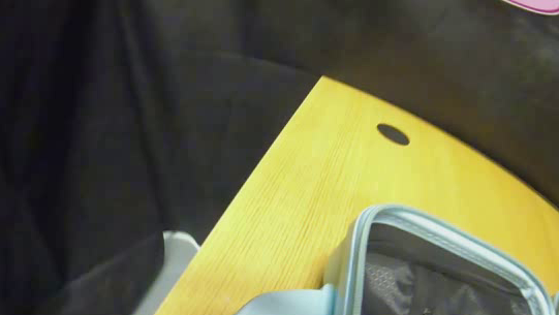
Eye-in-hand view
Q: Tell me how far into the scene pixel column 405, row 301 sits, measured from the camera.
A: 21.1 centimetres.
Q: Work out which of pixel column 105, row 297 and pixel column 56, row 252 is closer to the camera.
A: Pixel column 56, row 252.
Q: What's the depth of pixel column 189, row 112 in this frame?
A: 69.3 centimetres.
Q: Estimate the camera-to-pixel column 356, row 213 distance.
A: 32.2 centimetres.
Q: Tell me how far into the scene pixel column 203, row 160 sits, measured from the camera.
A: 78.0 centimetres.
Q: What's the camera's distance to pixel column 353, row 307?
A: 14.9 centimetres.
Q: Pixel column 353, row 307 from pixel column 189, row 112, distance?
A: 62.3 centimetres.
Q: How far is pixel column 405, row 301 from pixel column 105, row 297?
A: 81.2 centimetres.
